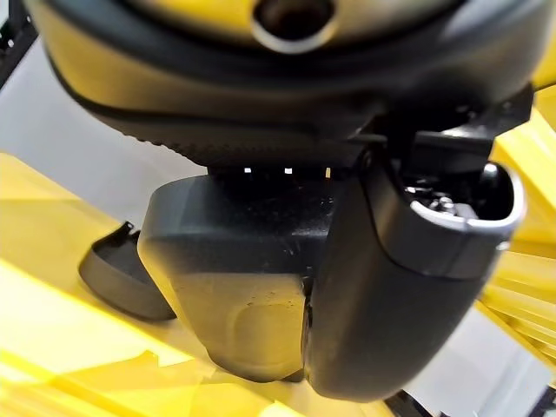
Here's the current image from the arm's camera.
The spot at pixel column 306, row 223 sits 9.0 centimetres from the camera.
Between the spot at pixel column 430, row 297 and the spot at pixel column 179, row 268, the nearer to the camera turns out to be the spot at pixel column 430, row 297.
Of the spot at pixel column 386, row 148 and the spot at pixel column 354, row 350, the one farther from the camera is the spot at pixel column 354, row 350.
